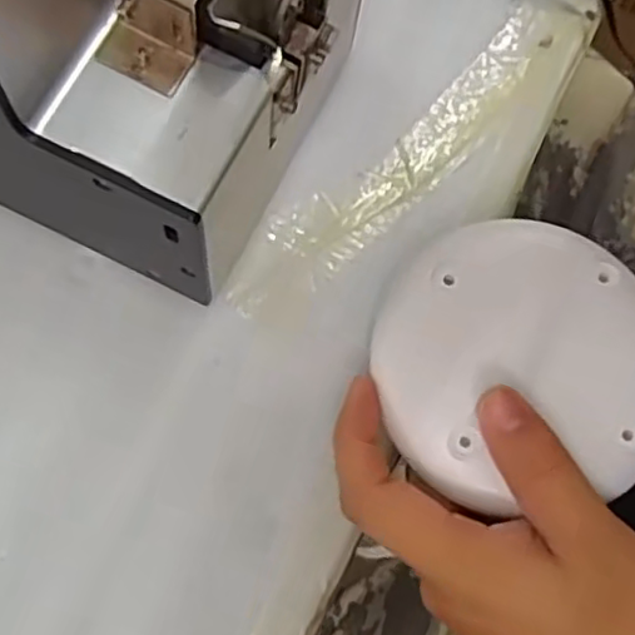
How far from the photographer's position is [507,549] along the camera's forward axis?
232 millimetres

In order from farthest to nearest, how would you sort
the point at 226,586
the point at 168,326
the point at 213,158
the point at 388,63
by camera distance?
1. the point at 388,63
2. the point at 168,326
3. the point at 226,586
4. the point at 213,158

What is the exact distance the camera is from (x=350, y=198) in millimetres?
299

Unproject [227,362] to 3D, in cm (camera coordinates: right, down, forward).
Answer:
(-3.3, 1.6, 27.2)

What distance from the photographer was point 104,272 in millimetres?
278

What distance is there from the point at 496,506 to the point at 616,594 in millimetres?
45

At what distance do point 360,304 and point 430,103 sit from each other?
9.2 centimetres

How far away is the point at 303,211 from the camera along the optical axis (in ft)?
0.968

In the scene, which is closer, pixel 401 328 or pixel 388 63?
pixel 401 328

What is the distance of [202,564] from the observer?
25.0cm

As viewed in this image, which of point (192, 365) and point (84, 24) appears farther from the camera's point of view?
point (192, 365)

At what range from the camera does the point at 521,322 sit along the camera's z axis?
25.9 centimetres

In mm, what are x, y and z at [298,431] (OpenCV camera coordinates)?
(-7, 41, 267)

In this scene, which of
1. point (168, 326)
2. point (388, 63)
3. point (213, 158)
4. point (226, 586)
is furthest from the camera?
point (388, 63)

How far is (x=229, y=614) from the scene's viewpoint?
24.8 cm

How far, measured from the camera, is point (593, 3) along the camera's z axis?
1.105 ft

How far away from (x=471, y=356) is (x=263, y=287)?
0.080m

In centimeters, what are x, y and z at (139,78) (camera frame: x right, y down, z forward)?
(-5.0, -6.8, 21.8)

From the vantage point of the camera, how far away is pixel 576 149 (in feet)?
1.679

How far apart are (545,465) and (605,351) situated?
52 mm

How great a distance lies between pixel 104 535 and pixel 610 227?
1.273ft

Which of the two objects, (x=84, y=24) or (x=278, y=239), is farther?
(x=278, y=239)

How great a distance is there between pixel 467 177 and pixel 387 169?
3.2 centimetres
